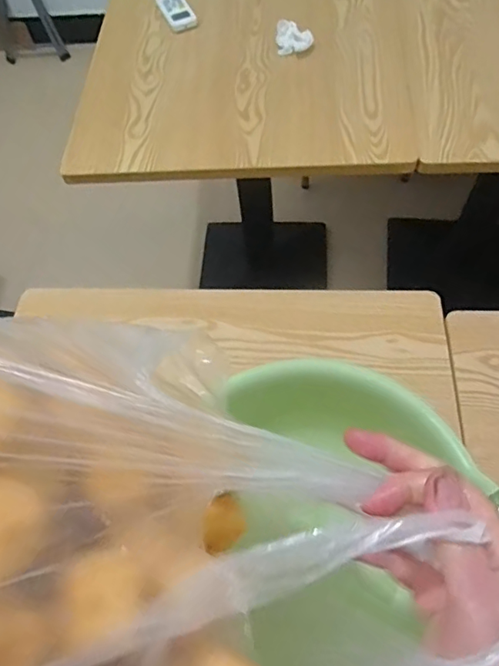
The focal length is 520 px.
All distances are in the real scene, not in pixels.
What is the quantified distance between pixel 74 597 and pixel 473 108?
984 millimetres

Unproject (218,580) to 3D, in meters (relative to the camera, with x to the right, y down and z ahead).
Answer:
(-0.014, 0.108, 0.225)

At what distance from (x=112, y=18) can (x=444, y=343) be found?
956 millimetres

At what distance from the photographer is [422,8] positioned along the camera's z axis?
1040 millimetres

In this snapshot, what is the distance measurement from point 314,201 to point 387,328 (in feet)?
4.178

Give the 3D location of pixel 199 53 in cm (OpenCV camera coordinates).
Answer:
(-9.7, -54.4, 100.5)

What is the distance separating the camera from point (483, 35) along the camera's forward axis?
995mm

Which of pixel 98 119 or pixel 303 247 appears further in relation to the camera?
pixel 303 247

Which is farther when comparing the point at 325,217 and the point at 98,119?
the point at 325,217

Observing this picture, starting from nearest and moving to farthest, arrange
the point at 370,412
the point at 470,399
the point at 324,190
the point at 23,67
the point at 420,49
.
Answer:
1. the point at 370,412
2. the point at 470,399
3. the point at 420,49
4. the point at 324,190
5. the point at 23,67

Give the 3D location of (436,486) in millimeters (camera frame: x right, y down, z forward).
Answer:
(82, 68, 228)

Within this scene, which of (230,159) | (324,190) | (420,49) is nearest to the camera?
(230,159)

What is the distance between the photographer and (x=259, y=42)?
1.005 metres

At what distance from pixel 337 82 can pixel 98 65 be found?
46.5 cm

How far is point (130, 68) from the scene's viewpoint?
3.257 feet

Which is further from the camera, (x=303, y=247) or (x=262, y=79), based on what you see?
(x=303, y=247)

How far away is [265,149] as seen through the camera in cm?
86.7

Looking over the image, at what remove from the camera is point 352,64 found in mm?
967

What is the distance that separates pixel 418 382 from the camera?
653 millimetres

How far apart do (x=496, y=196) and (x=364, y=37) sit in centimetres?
55.0

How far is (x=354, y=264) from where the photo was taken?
1866 millimetres

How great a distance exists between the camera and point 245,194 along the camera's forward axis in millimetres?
1427
